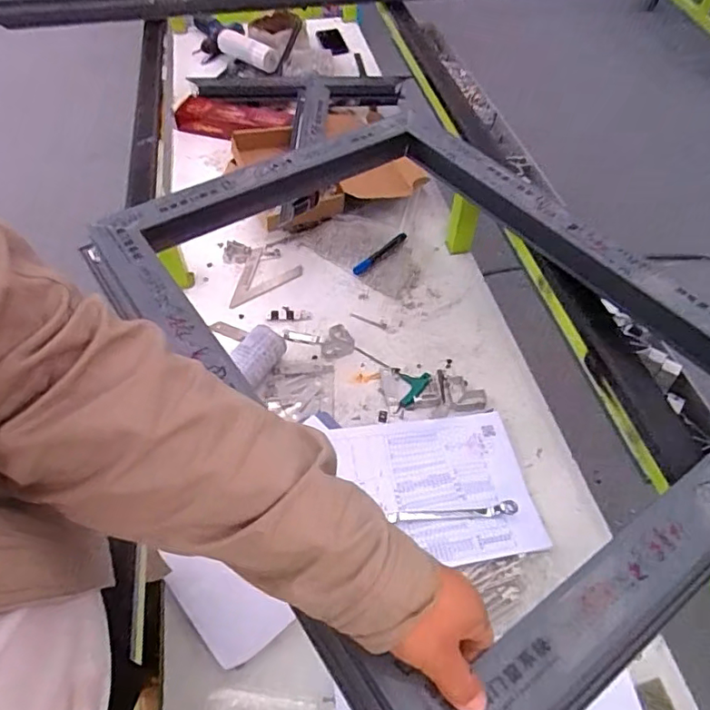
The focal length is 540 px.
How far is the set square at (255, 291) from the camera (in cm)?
105.2
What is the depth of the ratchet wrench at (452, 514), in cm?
74.1
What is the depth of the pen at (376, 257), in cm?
107.6
